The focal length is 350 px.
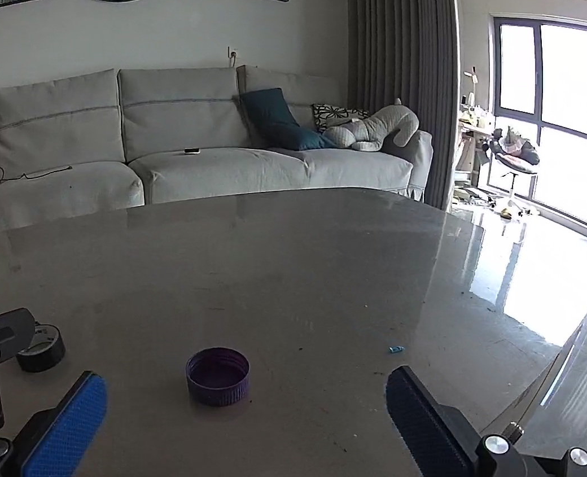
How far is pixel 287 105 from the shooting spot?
2.135 meters

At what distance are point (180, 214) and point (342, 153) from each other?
131.8cm

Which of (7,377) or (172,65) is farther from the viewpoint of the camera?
(172,65)

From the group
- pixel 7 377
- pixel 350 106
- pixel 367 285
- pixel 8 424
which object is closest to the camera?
pixel 8 424

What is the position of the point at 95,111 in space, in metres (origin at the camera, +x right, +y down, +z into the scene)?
(-1.018, -0.714, 1.549)

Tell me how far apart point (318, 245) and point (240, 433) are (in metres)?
0.347

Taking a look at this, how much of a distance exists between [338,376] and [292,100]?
2165mm

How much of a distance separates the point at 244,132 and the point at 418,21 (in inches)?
59.27

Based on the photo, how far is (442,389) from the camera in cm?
24.2

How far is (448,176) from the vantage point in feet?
6.977

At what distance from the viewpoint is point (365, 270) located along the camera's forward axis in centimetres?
44.3

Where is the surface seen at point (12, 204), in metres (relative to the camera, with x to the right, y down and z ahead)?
(-0.988, -0.157, 0.940)

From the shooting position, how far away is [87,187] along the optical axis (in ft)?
3.631

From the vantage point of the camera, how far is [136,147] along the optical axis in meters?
1.669

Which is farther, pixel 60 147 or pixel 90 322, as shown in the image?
pixel 60 147

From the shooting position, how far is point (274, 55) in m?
2.279

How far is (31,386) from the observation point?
7.74 inches
